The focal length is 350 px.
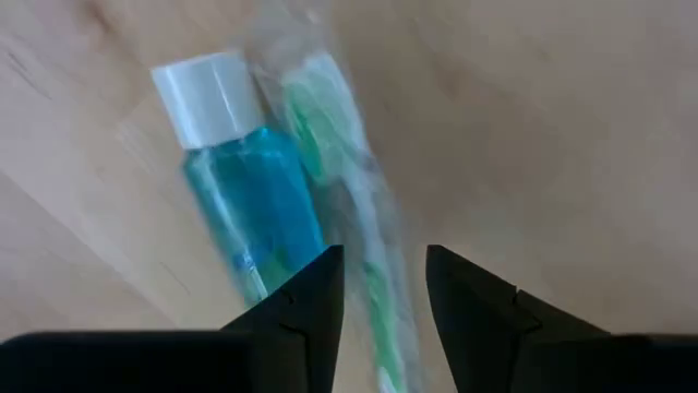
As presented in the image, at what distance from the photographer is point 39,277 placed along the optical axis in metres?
0.156

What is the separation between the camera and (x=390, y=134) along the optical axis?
0.107m

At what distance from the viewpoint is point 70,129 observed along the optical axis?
4.67 inches

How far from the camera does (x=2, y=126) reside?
12.1 centimetres

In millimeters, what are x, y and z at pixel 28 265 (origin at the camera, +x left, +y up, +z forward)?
(141, -29, 153)

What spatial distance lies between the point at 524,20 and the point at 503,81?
0.015 metres

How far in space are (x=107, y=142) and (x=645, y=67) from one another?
163 mm

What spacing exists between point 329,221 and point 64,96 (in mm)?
95

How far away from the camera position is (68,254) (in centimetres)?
14.7

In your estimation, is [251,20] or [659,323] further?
[659,323]

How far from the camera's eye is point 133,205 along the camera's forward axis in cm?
13.1

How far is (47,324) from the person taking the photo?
0.171 m

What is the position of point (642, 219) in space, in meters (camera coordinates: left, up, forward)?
(-0.092, -0.007, 0.111)

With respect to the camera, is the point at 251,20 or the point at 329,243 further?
the point at 329,243

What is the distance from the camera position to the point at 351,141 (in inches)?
4.30

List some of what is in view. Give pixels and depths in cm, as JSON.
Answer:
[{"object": "wrapped green toothbrush", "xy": [339, 197], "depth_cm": 11.9}, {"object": "white cap", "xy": [211, 100], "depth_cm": 10.0}]

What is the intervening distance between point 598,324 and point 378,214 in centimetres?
9.5
